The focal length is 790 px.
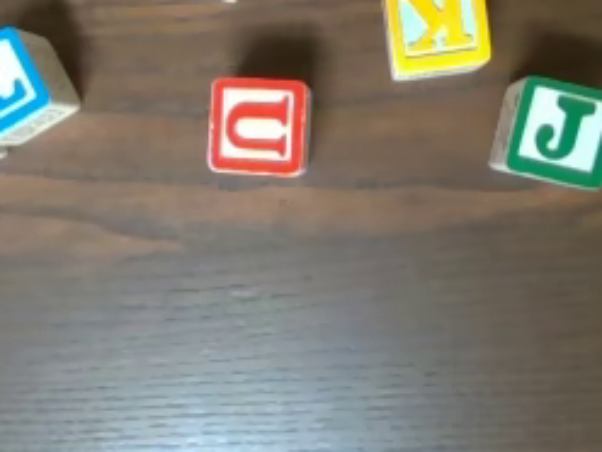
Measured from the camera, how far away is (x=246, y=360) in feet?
0.949

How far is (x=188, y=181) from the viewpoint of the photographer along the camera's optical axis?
285mm

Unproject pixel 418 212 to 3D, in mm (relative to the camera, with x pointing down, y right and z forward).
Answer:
(-5, 41, 279)

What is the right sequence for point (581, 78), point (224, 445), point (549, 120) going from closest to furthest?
point (549, 120) → point (581, 78) → point (224, 445)

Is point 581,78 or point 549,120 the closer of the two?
point 549,120

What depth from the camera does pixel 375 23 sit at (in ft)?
0.898

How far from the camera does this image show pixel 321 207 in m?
0.281

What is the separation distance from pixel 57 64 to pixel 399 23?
0.123 metres

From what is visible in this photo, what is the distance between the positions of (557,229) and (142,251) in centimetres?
14.7

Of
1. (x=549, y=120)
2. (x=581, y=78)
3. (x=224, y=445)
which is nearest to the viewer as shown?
(x=549, y=120)

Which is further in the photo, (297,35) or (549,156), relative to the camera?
(297,35)

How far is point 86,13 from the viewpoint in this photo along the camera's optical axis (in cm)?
28.2

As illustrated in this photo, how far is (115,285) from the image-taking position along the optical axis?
11.44 inches

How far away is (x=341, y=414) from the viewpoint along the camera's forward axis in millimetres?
288

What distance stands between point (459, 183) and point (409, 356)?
6.3 centimetres

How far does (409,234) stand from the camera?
280 millimetres

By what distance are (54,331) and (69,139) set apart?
0.236 feet

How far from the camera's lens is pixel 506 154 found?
24.5cm

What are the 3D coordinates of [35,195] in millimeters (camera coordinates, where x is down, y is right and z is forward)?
(-11, -99, 290)

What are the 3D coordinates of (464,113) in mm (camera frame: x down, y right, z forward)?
(-39, 57, 274)

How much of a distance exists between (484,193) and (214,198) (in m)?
0.095

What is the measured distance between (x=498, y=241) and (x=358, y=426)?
0.082m

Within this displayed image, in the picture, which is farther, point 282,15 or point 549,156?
point 282,15
